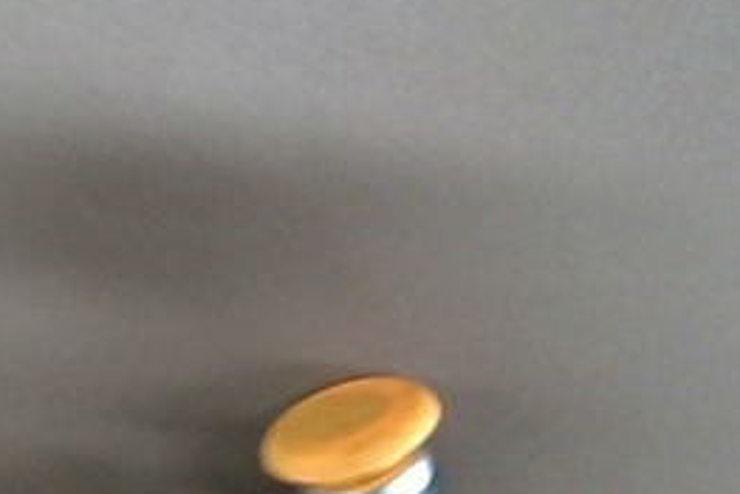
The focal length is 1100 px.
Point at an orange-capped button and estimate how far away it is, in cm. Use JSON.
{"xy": [354, 433], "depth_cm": 23.4}
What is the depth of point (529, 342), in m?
0.254
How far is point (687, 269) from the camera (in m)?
0.252
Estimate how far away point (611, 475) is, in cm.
26.0
